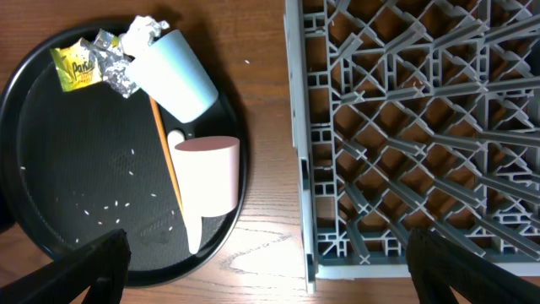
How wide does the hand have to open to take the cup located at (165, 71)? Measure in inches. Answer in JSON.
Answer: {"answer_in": 3}
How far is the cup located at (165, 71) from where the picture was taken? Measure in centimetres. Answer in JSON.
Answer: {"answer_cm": 29}
